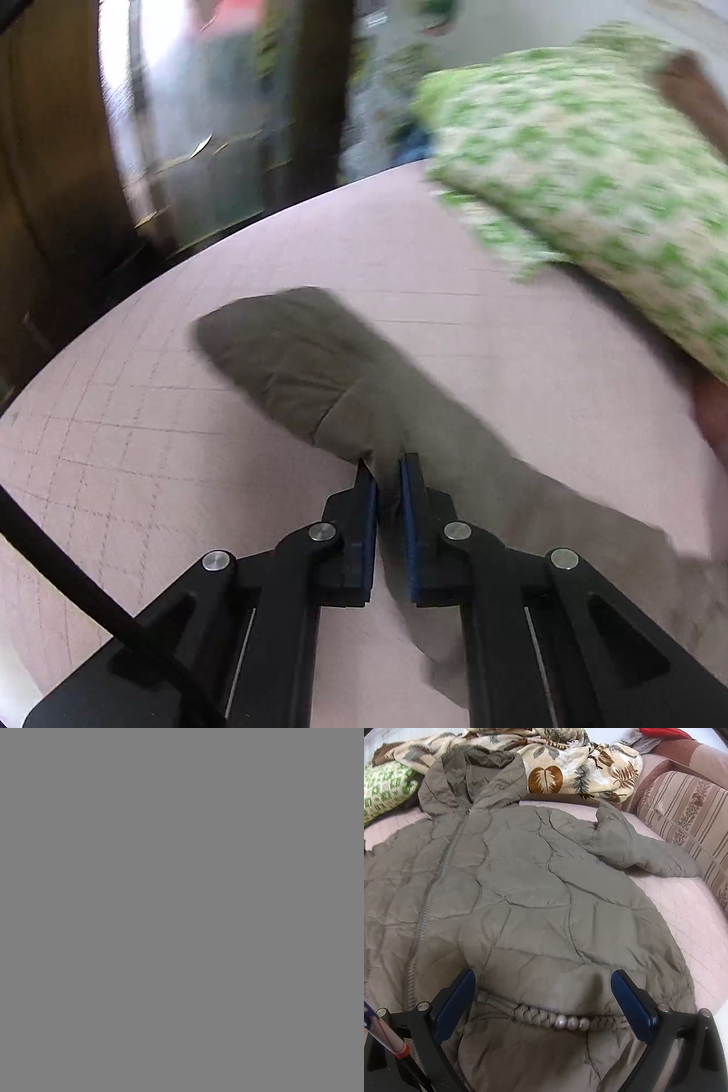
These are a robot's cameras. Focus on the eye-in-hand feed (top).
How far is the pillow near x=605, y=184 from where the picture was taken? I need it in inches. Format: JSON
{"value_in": 9.3}
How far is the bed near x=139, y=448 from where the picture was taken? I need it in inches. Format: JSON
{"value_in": 7.0}
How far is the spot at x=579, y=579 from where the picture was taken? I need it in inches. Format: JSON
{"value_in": 2.1}
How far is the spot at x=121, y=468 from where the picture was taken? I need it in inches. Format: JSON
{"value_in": 6.6}
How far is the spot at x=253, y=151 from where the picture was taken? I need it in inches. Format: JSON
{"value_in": 22.8}
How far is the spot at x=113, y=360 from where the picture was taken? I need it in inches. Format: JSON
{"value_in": 8.3}
